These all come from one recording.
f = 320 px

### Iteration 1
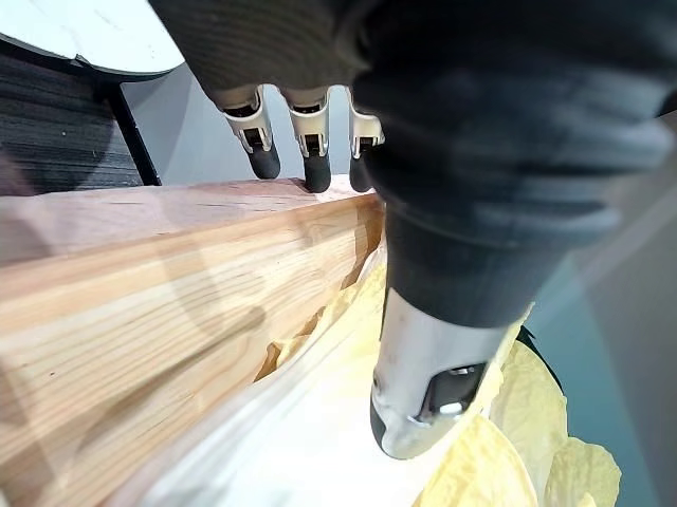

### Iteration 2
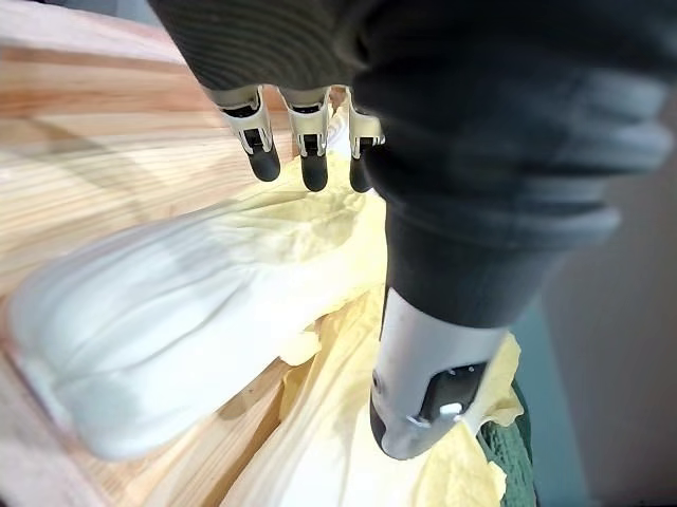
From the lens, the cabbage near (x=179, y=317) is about 0.136 metres away.
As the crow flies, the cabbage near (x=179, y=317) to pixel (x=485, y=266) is 0.126 metres.
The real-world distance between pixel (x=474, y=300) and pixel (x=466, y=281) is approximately 0.005 metres.
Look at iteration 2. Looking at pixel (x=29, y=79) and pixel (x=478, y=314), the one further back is pixel (x=29, y=79).
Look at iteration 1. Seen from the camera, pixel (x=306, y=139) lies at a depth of 0.169 metres.
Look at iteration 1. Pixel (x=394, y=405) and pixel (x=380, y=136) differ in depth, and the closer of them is pixel (x=394, y=405).
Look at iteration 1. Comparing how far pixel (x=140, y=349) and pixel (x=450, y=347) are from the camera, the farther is pixel (x=140, y=349).
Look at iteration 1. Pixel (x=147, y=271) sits 0.112 metres from the camera.
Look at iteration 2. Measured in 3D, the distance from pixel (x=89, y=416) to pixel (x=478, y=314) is 0.138 metres.
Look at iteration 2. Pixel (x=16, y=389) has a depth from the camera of 0.114 metres.
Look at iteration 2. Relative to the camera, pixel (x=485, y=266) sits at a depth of 0.060 metres.
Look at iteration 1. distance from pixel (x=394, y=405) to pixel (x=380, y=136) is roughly 0.117 metres
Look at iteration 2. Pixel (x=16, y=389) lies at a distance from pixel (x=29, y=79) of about 0.115 metres.
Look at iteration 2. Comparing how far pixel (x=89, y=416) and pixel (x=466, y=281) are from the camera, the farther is pixel (x=89, y=416).
